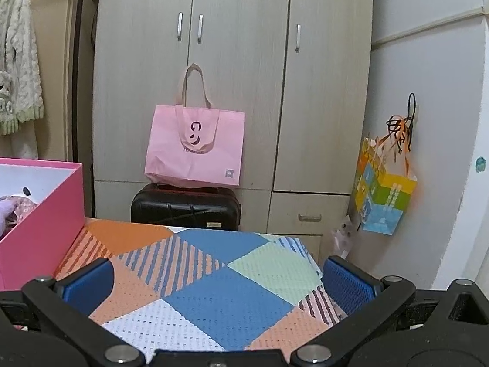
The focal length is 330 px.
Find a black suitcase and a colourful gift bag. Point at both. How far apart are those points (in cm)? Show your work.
Black suitcase: pixel (185, 209), depth ~ 103.6 cm
Colourful gift bag: pixel (384, 190), depth ~ 82.2 cm
Gap in the image plane ~ 56.9 cm
Depth gap = 103.6 - 82.2 = 21.4 cm
Distance = sqrt(gap in the image plane**2 + depth gap**2) = sqrt(56.9**2 + 21.4**2) = 60.8 cm
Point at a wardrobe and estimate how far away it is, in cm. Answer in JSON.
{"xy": [236, 37], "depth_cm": 108.1}
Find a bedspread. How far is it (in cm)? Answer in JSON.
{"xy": [205, 286], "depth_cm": 41.5}
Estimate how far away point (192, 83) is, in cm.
112.7
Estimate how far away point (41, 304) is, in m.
0.069
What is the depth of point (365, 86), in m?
1.147
